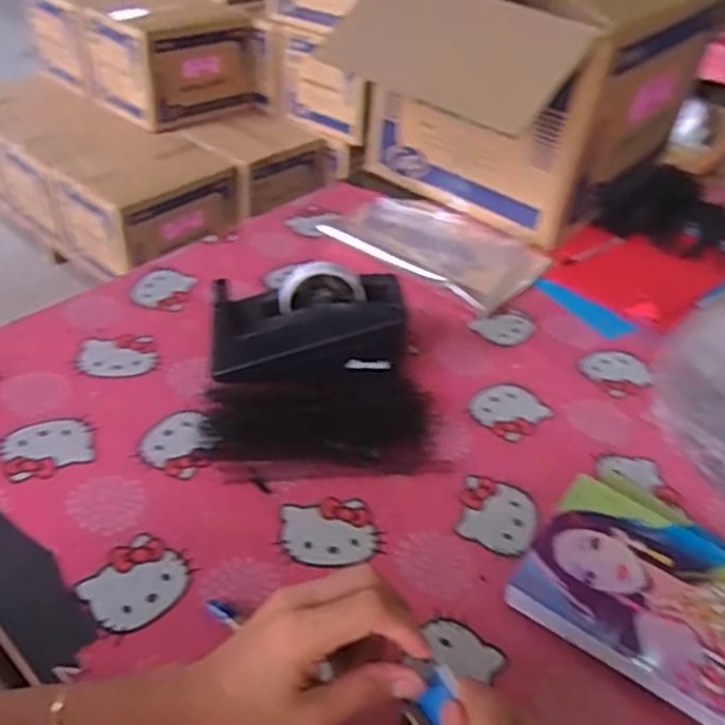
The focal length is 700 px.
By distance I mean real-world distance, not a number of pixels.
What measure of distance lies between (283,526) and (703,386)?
0.411 meters

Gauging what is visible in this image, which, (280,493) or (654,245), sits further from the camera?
(654,245)

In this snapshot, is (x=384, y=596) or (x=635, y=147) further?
(x=635, y=147)

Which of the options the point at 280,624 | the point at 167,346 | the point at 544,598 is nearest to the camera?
the point at 280,624

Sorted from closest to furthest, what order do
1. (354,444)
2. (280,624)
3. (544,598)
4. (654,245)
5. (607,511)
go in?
1. (280,624)
2. (544,598)
3. (607,511)
4. (354,444)
5. (654,245)

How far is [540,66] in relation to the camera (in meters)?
1.074

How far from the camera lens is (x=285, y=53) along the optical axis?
2414 millimetres

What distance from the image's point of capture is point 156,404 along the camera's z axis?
70.2 cm

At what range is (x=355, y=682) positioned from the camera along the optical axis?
35.5 centimetres

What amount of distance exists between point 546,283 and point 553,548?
451mm

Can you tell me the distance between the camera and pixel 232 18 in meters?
2.557

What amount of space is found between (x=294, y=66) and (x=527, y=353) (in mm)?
1873

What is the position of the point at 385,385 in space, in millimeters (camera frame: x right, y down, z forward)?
(23, 24, 737)

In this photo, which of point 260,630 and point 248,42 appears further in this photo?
point 248,42

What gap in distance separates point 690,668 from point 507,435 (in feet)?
0.895

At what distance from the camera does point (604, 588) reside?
1.815ft

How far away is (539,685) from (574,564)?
99mm

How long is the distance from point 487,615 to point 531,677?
0.055 m

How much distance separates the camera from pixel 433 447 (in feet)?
2.257

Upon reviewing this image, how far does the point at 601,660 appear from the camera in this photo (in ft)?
1.707

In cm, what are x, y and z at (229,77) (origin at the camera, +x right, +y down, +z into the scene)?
(-47.5, -101.0, 250.6)

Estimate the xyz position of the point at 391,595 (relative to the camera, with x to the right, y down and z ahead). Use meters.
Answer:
(0.015, 0.123, 0.367)

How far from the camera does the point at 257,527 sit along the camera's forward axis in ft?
1.982
